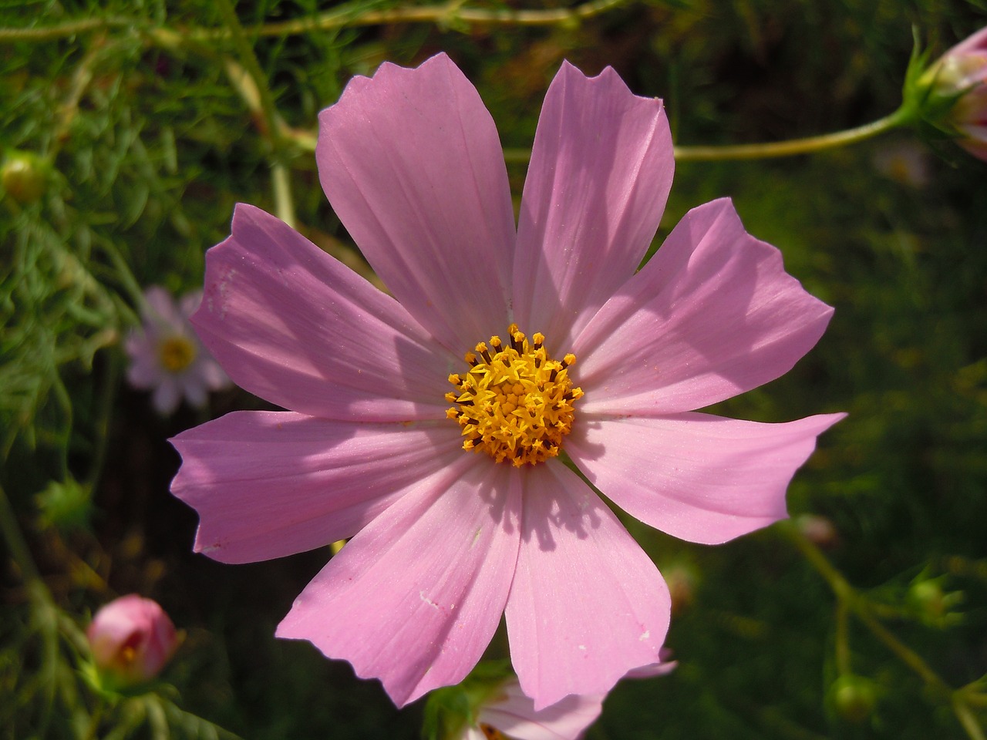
* **the pink petal at [426, 193] ↔ the pink cosmos flower at [493, 385] distance:** 2.3 centimetres
* **the yellow disc floret at [514, 400] z distance from camera:** 13.6 centimetres
* **sensor-to-pixel [310, 512] distance:** 12.9 centimetres
* **the pink cosmos flower at [493, 385] z-depth:** 13.7 centimetres
